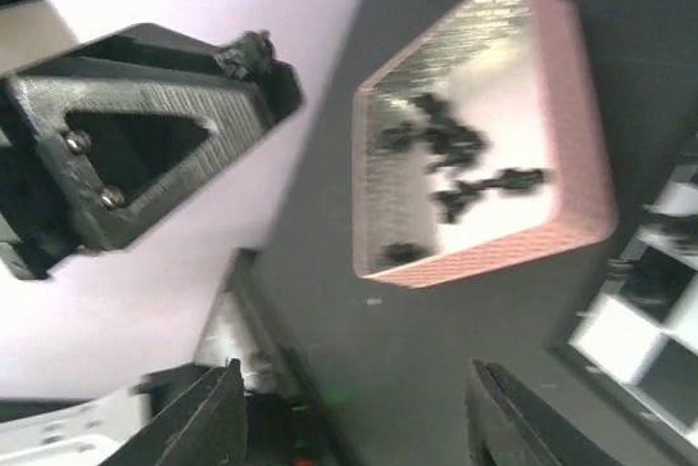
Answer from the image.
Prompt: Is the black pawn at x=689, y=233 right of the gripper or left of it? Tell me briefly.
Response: Should be right.

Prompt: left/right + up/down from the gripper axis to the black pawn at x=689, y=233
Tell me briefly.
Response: Shift 149 mm to the right and 32 mm down.

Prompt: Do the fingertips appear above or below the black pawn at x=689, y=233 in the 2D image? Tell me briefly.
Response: In the 2D image, the fingertips are below the black pawn at x=689, y=233.

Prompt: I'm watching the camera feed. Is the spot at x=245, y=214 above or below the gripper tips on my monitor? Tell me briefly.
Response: In the picture, the spot at x=245, y=214 is above the gripper tips.

